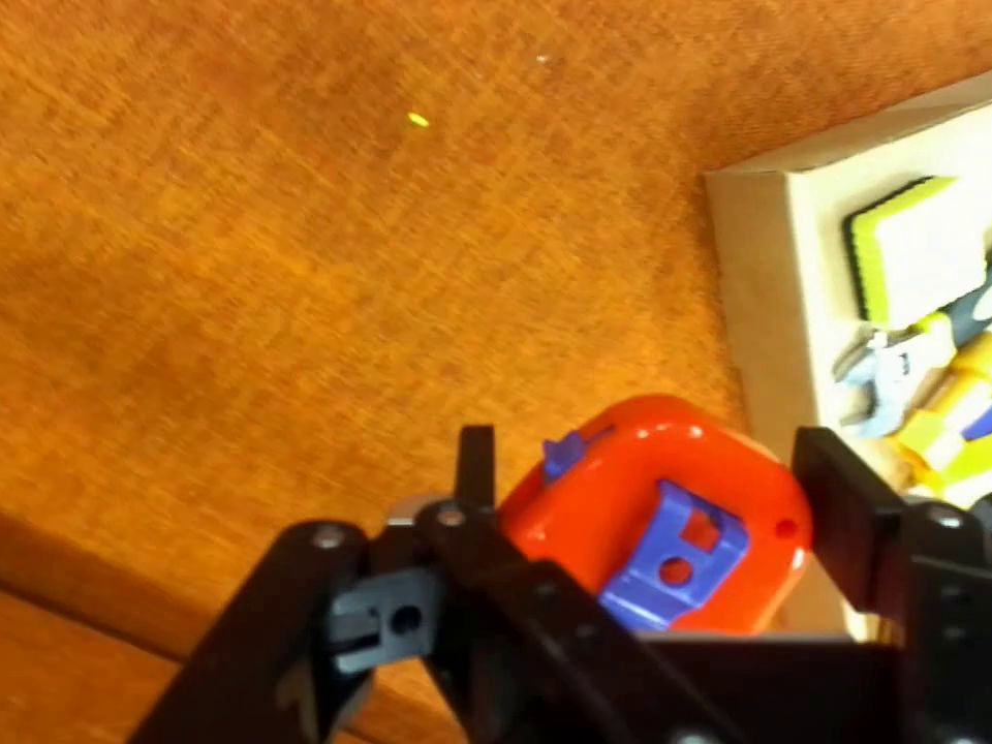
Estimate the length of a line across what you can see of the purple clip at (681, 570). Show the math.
True span ≈ 1.8 cm
Edges: (636, 548), (716, 588)
Span in pixels = √((716 − 636)² + (588 − 548)²) = 89 px
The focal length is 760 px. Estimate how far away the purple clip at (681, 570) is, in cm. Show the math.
Depth = focal length × true span ÷ span in pixels = 760 × 1.8 ÷ 89 = 15.4 cm
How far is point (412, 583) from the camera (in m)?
0.11
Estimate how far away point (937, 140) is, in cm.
33.9
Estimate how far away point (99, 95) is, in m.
0.24
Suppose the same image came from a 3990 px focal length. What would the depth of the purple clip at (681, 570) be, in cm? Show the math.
Depth = focal length × true span ÷ span in pixels = 3990 × 1.8 ÷ 89 = 80.7 cm
